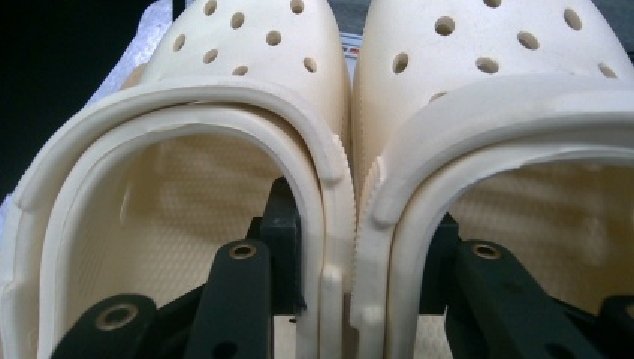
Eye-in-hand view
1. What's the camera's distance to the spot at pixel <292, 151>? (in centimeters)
7.7
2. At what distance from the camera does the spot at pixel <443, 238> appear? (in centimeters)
7.2
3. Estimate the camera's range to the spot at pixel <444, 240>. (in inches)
2.8
